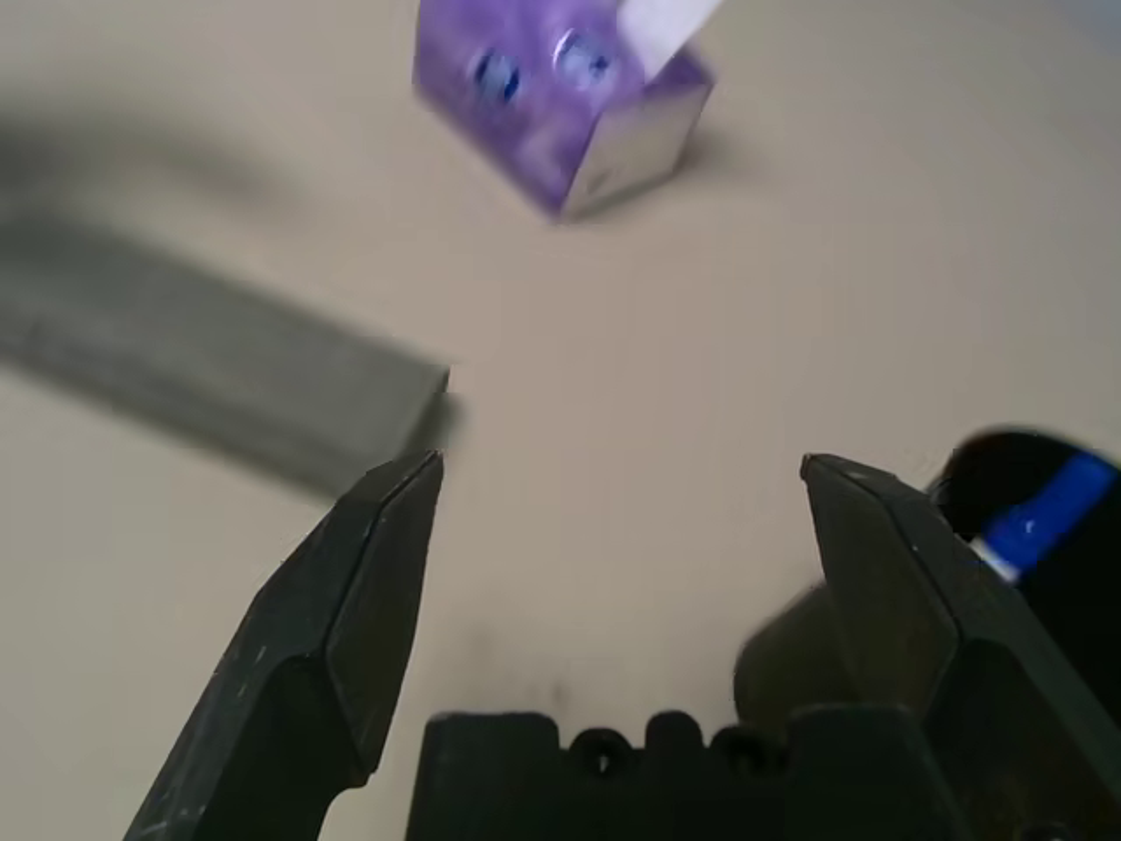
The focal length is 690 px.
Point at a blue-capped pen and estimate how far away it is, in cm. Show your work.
Pixel: (1034, 515)
Opposite edges: (1031, 496), (1066, 533)
Span in the image = √((1066 − 1031)² + (533 − 496)²) = 51 px
Actual span ≈ 1.3 cm
Depth = focal length × actual span ÷ span in the image = 690 × 1.3 ÷ 51 = 17.6 cm
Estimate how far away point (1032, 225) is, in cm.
49.1
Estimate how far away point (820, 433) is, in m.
0.310
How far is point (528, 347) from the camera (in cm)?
29.0
